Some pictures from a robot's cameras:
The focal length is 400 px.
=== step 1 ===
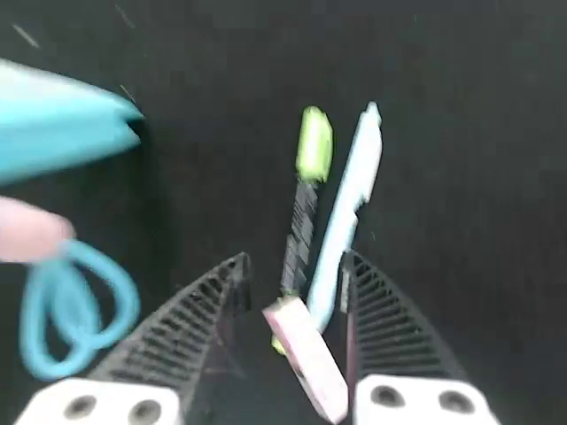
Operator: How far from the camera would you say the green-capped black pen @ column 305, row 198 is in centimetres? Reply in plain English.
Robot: About 23 centimetres.
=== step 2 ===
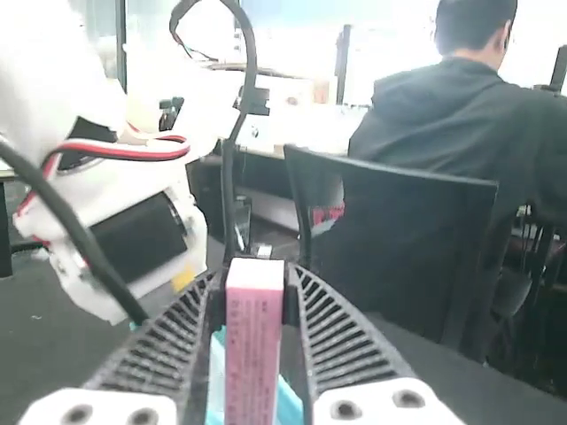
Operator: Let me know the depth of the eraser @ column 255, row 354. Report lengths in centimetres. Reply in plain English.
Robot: Roughly 13 centimetres from the viewpoint.
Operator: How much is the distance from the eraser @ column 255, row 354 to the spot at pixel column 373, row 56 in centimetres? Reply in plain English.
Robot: About 269 centimetres apart.
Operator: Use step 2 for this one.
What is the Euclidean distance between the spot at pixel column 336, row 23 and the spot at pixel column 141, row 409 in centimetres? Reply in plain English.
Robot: About 294 centimetres apart.
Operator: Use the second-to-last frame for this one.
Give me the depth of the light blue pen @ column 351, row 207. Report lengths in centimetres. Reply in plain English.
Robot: It's roughly 24 centimetres from the lens.
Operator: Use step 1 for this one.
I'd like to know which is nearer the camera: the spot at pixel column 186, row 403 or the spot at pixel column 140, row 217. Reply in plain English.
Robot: The spot at pixel column 186, row 403 is nearer the lens.
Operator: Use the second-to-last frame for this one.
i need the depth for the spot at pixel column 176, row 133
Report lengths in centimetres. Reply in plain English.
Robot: Estimated at 24 centimetres.
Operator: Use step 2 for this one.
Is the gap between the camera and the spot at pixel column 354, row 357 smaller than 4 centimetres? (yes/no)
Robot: no
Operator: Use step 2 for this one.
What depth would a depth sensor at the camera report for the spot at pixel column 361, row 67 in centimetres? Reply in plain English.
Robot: Depth: 259 centimetres.
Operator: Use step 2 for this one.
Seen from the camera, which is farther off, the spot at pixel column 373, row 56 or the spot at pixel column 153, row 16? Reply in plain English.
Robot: That's the spot at pixel column 153, row 16.
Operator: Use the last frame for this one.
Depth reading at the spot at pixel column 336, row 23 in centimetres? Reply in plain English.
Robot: Somewhere near 269 centimetres.
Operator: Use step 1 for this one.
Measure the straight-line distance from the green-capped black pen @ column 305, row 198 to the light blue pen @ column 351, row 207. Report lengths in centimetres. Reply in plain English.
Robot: Straight line: 3 centimetres.
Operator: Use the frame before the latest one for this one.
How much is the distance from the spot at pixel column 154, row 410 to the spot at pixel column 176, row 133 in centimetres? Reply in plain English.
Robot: About 19 centimetres apart.
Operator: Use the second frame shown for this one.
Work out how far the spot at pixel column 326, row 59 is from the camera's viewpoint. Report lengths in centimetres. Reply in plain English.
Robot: 278 centimetres.
